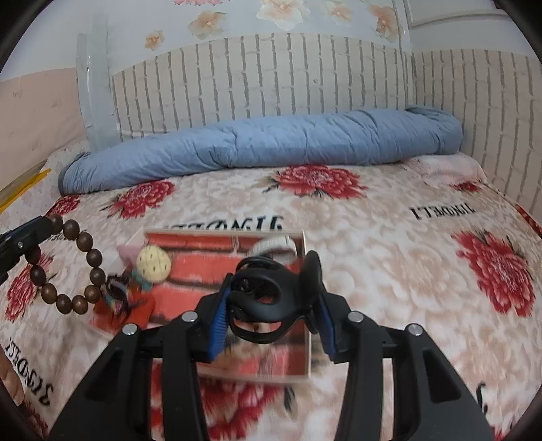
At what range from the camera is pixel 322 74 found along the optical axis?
34.62 inches

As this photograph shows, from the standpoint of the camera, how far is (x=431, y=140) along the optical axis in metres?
0.585

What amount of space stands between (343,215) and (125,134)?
51.32 inches

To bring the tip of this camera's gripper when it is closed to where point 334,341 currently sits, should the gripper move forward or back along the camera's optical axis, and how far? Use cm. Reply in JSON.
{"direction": "back", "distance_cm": 6.4}

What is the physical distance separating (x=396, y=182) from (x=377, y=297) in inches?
18.31

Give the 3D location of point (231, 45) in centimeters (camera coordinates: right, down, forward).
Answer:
(-20.9, -91.0, 77.3)

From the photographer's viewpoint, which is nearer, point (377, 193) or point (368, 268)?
point (368, 268)

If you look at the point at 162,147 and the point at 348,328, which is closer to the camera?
the point at 348,328

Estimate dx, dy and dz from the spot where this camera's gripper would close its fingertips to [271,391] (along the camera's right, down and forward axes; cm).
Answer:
(-0.1, 14.2, 3.9)

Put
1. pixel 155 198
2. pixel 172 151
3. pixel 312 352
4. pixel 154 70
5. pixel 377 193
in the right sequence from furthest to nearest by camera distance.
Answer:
pixel 154 70 > pixel 172 151 > pixel 155 198 > pixel 377 193 > pixel 312 352

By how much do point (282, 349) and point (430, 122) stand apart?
92.9 cm

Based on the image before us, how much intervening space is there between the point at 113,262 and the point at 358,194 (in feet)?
1.868

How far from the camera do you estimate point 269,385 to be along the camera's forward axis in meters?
0.174

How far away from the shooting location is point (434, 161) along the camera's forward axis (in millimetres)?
578

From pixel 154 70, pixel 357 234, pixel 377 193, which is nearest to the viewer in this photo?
pixel 357 234

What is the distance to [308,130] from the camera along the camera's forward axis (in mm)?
697

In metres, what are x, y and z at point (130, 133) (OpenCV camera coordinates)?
(-0.862, -0.542, 0.975)

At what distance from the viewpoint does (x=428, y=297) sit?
23.0 cm

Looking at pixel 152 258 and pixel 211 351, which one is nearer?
pixel 211 351

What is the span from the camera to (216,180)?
63.9 cm

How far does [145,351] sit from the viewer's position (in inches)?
2.31

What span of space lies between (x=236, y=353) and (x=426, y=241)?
386 millimetres

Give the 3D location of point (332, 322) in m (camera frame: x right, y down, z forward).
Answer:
(0.024, 0.039, 0.073)

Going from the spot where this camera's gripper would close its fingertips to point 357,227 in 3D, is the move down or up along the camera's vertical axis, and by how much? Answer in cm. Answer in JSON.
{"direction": "up", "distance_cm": 2.7}

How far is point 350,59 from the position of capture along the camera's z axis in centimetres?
81.9

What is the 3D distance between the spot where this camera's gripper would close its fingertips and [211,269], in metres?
0.222

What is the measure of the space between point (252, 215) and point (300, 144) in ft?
1.204
